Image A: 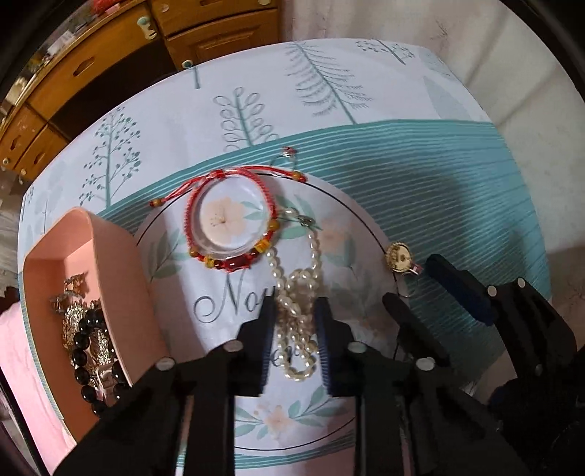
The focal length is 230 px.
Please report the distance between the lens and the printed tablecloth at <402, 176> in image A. ~5.7 in
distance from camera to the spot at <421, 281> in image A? ~5.2 in
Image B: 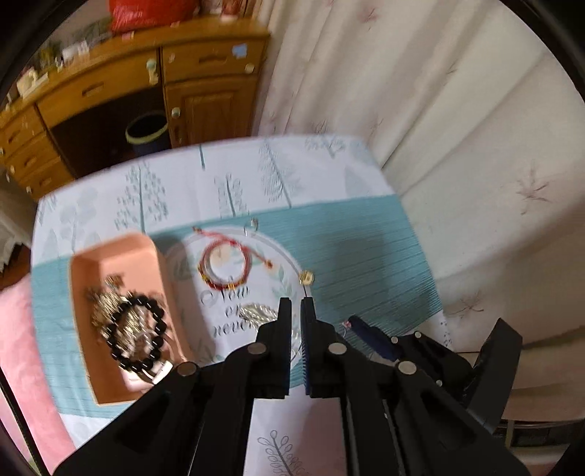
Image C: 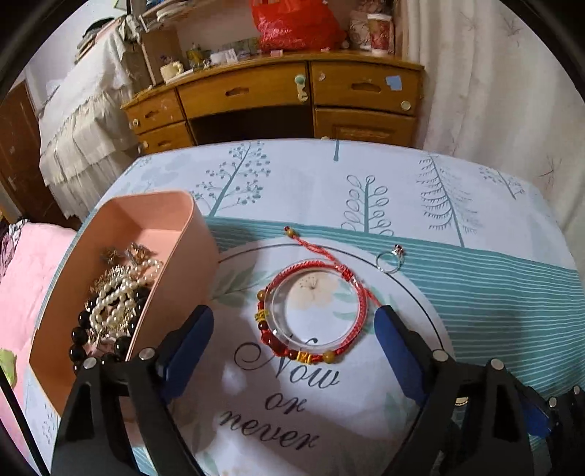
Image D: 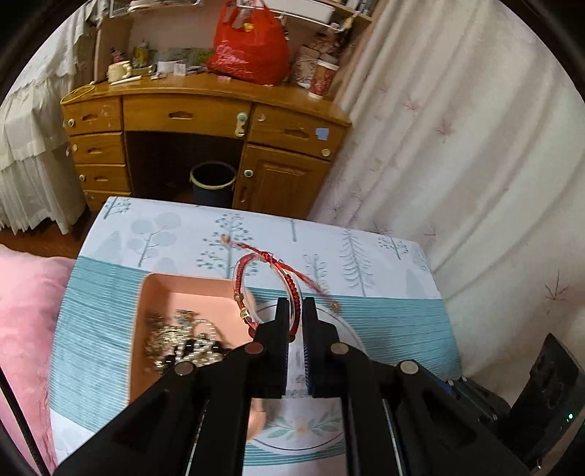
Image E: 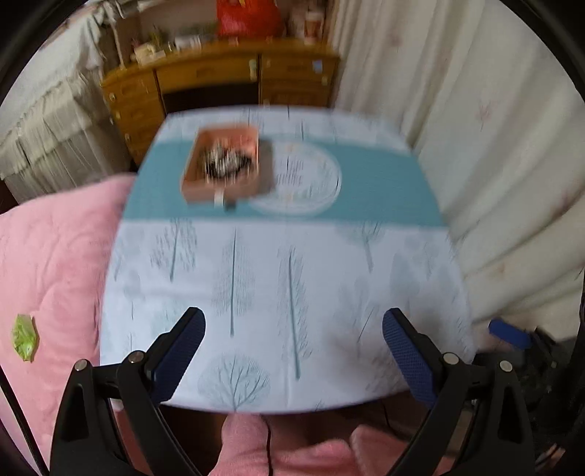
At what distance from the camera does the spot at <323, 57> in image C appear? ~18.5 in
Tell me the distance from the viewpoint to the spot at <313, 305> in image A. ~5.0 in
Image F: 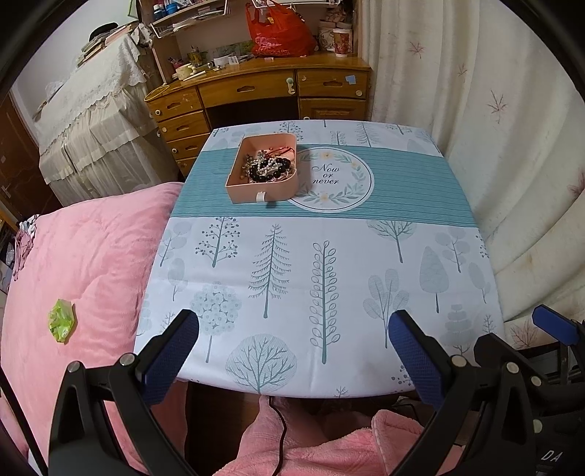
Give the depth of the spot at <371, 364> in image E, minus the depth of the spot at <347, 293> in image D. -2.1 in
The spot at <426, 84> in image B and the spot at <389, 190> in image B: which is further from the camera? The spot at <389, 190> in image B
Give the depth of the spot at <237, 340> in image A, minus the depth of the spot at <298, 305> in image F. -9.4 in
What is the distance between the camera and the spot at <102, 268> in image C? ~6.1 in
